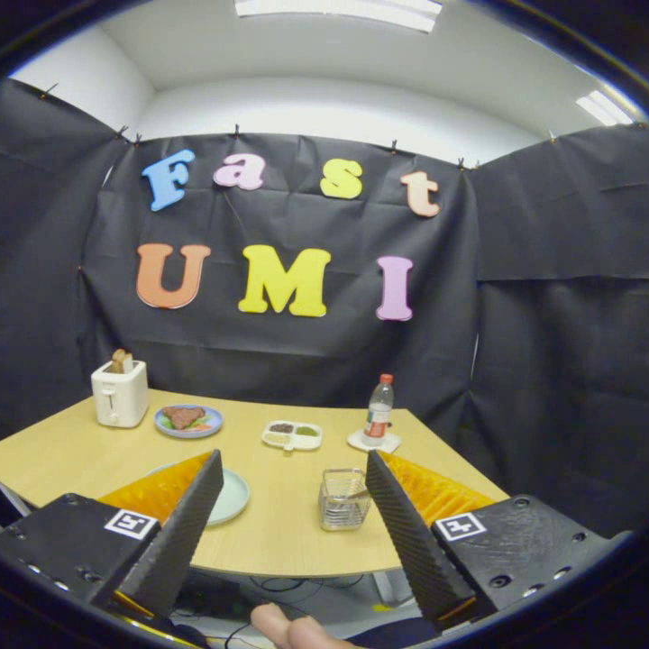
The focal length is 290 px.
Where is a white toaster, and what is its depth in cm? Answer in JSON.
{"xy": [120, 393], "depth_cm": 62.0}
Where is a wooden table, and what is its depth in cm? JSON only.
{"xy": [279, 532], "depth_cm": 37.3}
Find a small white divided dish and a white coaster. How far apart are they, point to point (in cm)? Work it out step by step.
Small white divided dish: at (292, 434), depth ~ 76.3 cm
White coaster: at (374, 443), depth ~ 72.1 cm
Gap across the image ~ 22.4 cm
Depth gap = 76.3 - 72.1 = 4.2 cm
Total distance = sqrt(gap across the image**2 + depth gap**2) = sqrt(22.4**2 + 4.2**2) = 22.8 cm
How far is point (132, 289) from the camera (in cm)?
104.8
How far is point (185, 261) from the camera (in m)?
1.076
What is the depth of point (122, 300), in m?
1.032
